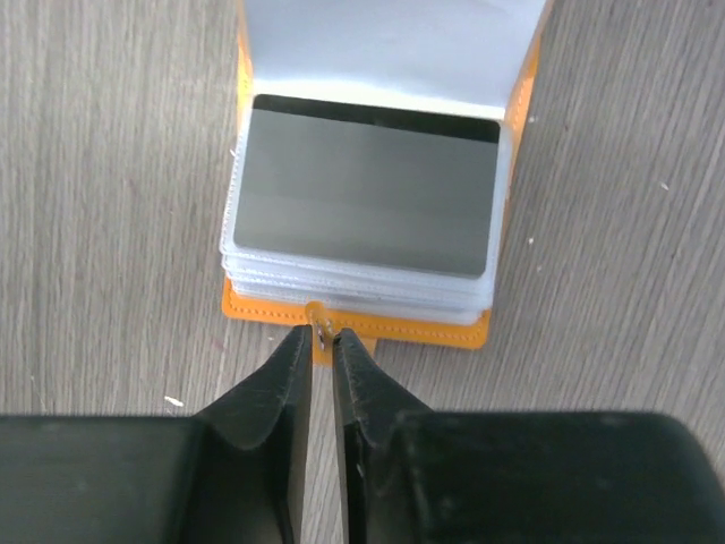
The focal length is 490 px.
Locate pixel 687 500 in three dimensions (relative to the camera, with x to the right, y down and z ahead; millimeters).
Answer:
(20, 14, 32)

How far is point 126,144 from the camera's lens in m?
0.184

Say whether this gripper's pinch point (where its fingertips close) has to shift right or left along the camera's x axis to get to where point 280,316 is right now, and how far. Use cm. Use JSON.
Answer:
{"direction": "left", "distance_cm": 1.9}

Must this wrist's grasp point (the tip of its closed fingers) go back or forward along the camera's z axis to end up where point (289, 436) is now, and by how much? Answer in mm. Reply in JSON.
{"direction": "back", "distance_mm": 60}

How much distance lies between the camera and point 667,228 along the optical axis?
0.631 feet

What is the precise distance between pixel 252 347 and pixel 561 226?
13.3 cm

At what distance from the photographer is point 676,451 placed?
0.111ft

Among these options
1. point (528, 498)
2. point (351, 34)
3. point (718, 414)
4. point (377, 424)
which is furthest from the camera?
point (718, 414)

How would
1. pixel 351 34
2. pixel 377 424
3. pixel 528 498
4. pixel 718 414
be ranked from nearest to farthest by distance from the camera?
pixel 528 498 → pixel 377 424 → pixel 351 34 → pixel 718 414

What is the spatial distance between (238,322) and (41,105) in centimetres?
11.4

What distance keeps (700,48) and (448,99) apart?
0.090m

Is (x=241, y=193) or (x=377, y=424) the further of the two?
(x=241, y=193)

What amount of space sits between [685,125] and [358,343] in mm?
149

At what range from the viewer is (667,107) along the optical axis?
18.2 centimetres

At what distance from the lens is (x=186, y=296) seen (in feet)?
0.653

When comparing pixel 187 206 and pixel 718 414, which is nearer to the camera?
pixel 187 206

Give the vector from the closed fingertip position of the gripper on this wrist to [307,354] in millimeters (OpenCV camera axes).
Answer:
(-1, 2, -20)

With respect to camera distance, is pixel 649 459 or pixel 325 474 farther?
pixel 325 474

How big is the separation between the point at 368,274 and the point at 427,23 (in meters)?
0.081

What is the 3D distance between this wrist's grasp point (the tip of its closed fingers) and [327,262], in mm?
29

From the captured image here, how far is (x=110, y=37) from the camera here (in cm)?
17.5

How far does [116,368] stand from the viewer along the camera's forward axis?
20.7cm

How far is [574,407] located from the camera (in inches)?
8.28

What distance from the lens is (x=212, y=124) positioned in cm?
18.3

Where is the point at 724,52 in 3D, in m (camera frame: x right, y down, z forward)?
(0.125, -0.076, 0.178)

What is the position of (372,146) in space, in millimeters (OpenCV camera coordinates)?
(3, -42, 167)

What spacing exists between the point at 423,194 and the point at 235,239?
65mm
